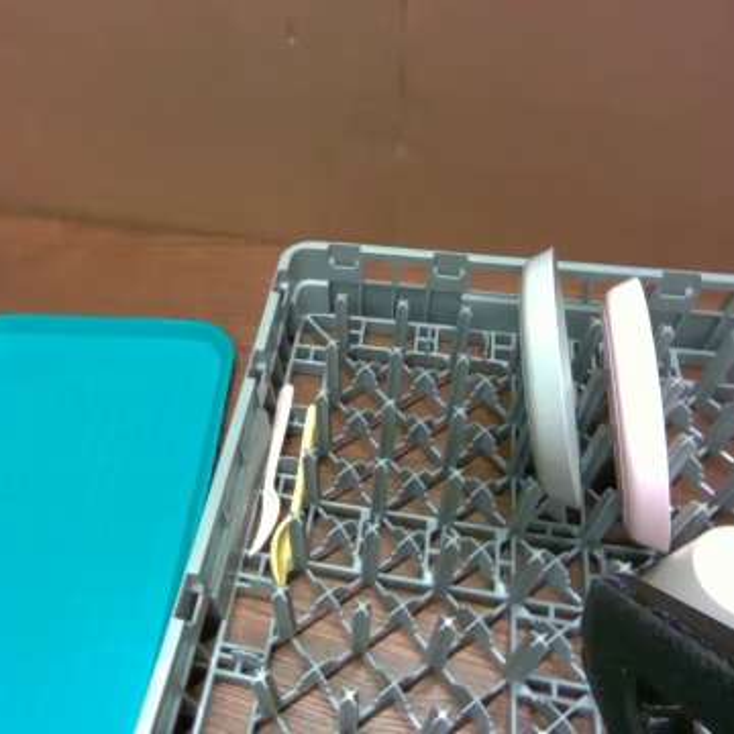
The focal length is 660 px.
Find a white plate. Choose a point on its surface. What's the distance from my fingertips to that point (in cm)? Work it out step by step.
Where the fingertips would meet: at (269, 608), depth ≈ 9.5 cm
White plate: at (547, 353), depth ≈ 39.2 cm
Forward = object depth - fingertip depth = 39.2 - 9.5 = 29.7 cm
Right of the fingertips ≈ 16.4 cm
Down from the fingertips ≈ -4.2 cm
Distance = √(forward² + right² + down²) = √(29.7² + 16.4² + (-4.2)²) = 34.2 cm
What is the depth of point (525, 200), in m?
0.643
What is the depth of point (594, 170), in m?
0.601
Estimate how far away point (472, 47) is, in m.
0.551
